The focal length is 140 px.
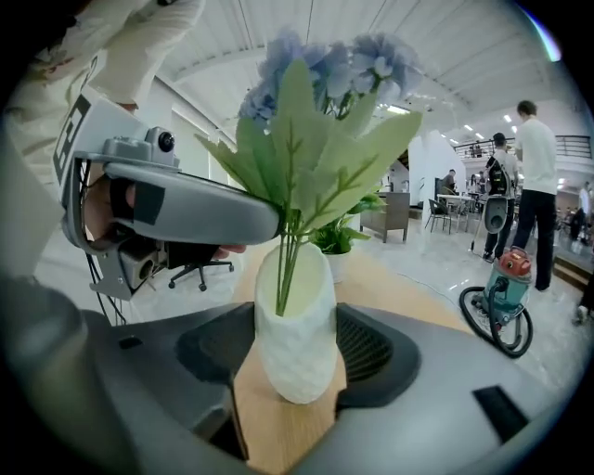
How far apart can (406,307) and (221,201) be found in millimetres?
390

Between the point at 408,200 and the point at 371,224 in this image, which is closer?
the point at 408,200

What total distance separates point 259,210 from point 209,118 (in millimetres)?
3868

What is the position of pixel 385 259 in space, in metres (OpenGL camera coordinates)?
(1.029, -0.271, -1.432)

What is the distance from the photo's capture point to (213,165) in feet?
9.866

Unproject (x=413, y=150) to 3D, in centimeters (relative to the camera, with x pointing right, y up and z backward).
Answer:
(379.3, 273.4, -330.6)

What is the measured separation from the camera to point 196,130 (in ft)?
7.310

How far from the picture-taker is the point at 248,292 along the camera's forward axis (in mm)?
383

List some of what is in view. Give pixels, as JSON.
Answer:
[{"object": "white vase", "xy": [298, 314]}]

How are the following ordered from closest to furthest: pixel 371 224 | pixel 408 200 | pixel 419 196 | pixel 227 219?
1. pixel 227 219
2. pixel 408 200
3. pixel 371 224
4. pixel 419 196

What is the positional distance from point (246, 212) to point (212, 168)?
388.2 cm

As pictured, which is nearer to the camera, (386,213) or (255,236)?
(255,236)

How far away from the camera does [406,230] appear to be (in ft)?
6.109

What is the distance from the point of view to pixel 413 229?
2.496 m

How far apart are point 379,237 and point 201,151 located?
404.5 cm

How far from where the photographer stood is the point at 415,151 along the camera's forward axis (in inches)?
128.96

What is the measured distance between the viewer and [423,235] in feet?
6.809

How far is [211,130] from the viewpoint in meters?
2.645
